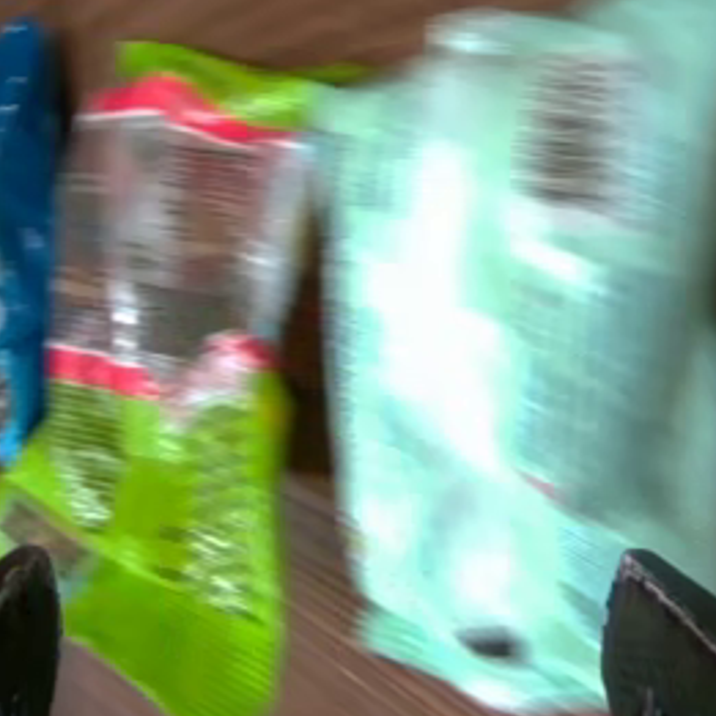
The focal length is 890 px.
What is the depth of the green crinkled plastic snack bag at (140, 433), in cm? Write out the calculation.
Real size ≈ 17.4 cm
Opposite edges: (124, 674), (167, 44)
Size in the image = √((167 - 124)² + (674 - 44)²) = 631 px
Distance from the camera = focal length × real size / size in the image = 890 × 17.4 / 631 = 24.5 cm
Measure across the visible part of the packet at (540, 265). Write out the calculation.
Real size ≈ 12.1 cm
Opposite edges: (515, 708), (555, 21)
Size in the image = √((555 - 515)² + (708 - 21)²) = 688 px
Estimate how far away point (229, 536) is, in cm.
20.4
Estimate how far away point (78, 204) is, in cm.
25.7
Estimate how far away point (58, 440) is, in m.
0.26
